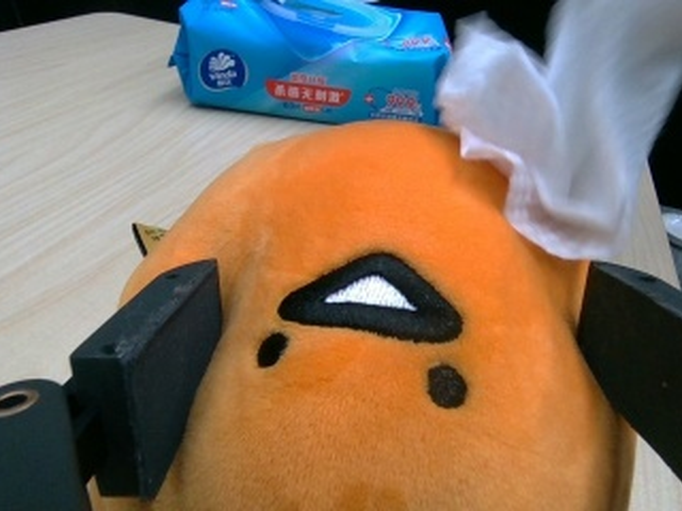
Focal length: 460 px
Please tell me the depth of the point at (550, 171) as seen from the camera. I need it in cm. 9.7
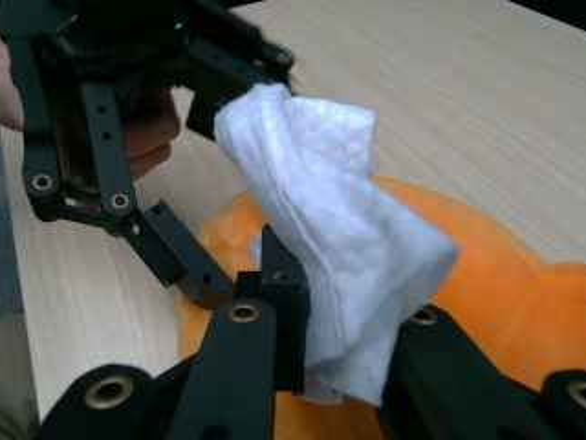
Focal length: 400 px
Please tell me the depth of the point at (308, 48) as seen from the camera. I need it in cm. 42.7
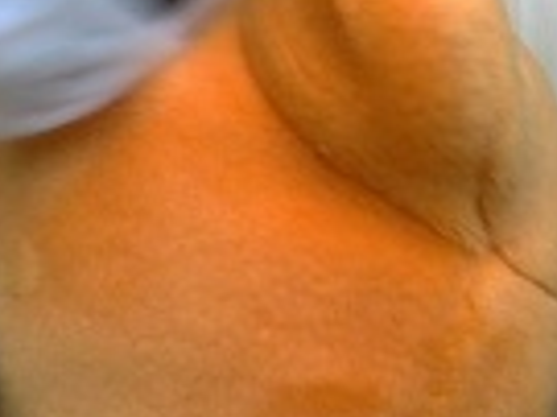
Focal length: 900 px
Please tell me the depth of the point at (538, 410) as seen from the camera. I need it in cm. 7.9
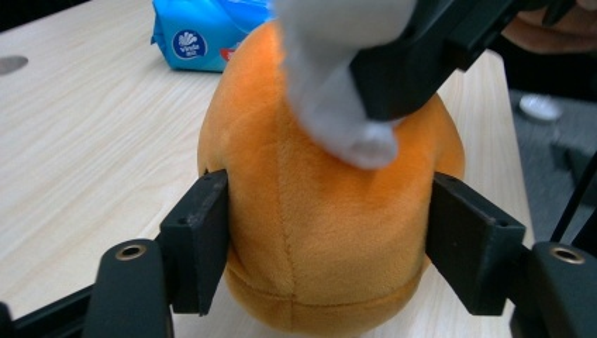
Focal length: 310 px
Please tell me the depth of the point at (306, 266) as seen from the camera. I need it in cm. 7.4
